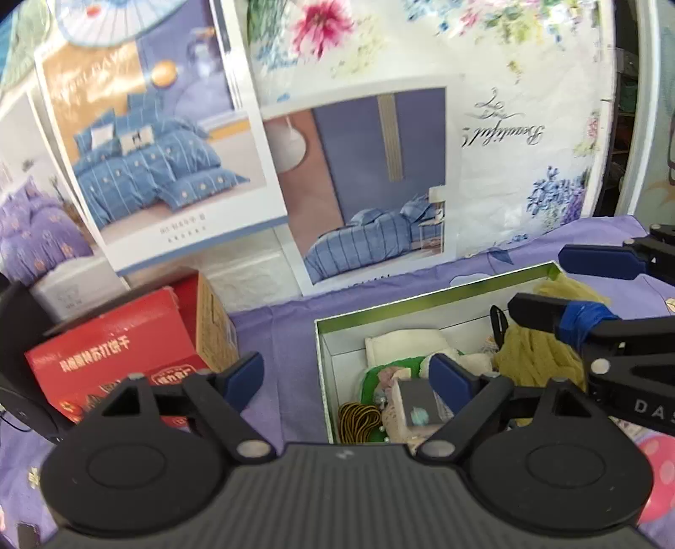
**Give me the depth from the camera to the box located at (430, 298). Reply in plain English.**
Seen from the camera, the box located at (430, 298) lies at a depth of 312 millimeters.

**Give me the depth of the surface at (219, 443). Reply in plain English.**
Seen from the camera, the surface at (219, 443) lies at a depth of 62 millimeters.

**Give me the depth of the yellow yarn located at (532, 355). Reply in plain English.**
Seen from the camera, the yellow yarn located at (532, 355) lies at a depth of 208 millimeters.

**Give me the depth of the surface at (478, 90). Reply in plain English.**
Seen from the camera, the surface at (478, 90) lies at a depth of 265 millimeters.

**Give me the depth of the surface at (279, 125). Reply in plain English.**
Seen from the camera, the surface at (279, 125) lies at a depth of 247 millimeters.

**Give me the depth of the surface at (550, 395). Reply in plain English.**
Seen from the camera, the surface at (550, 395) lies at a depth of 75 millimeters.

